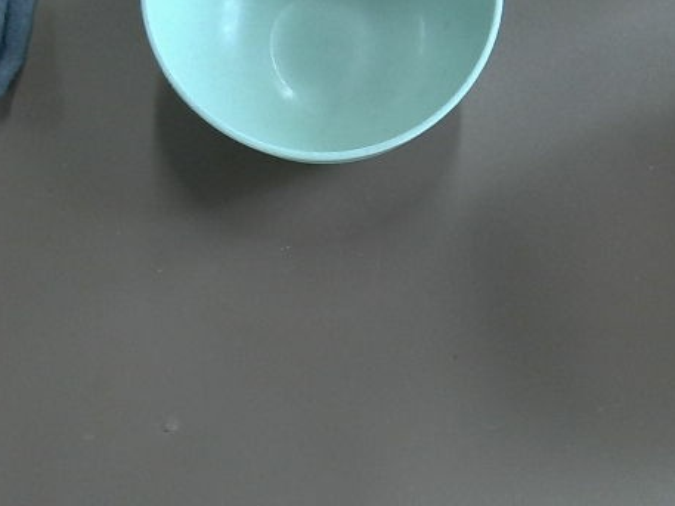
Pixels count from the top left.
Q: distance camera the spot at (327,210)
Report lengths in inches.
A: 12 in
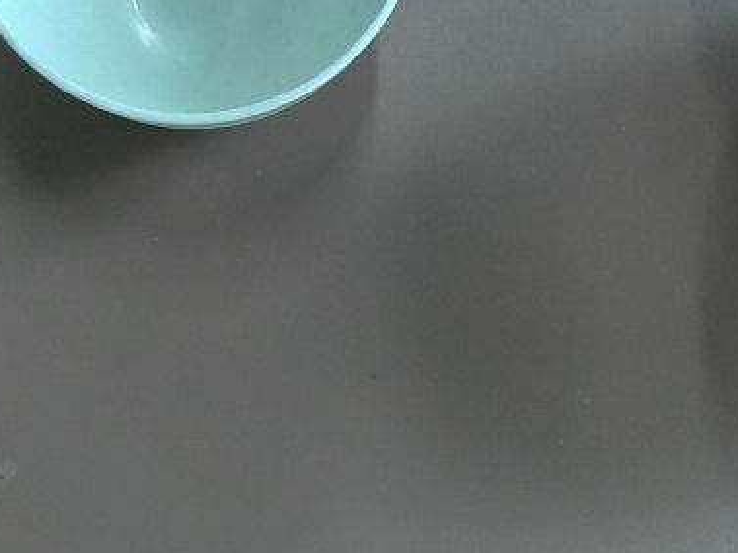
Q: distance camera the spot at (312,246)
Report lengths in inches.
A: 12 in
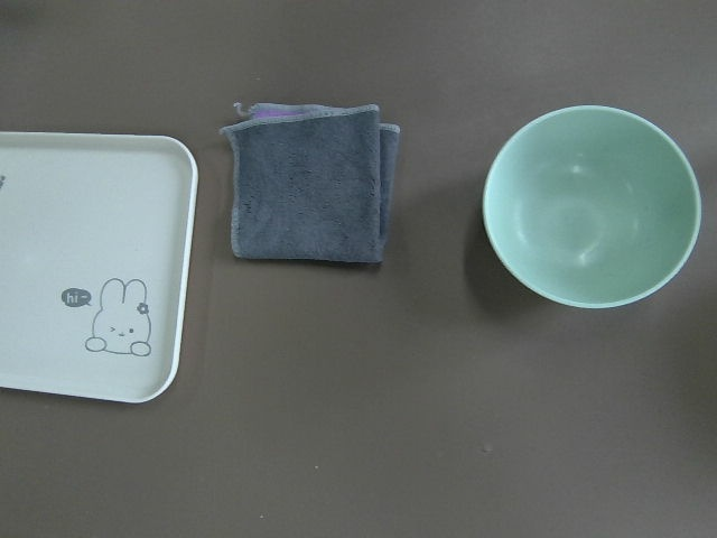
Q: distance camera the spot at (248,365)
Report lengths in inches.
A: 16 in
